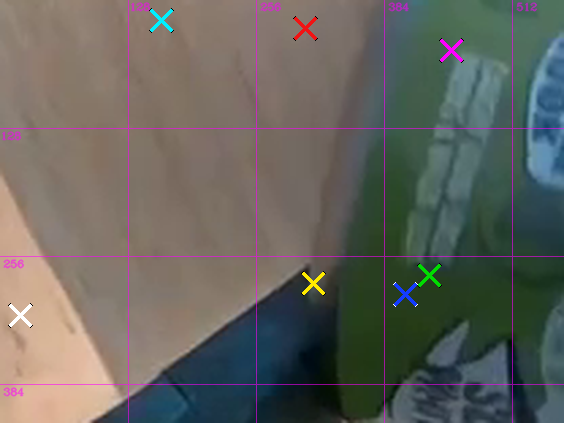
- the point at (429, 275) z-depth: 0.07 m.
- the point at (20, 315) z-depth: 0.26 m.
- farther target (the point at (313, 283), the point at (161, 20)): The point at (161, 20).
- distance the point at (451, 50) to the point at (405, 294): 0.02 m.
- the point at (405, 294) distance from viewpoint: 0.07 m.
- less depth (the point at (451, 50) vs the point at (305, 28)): The point at (451, 50).
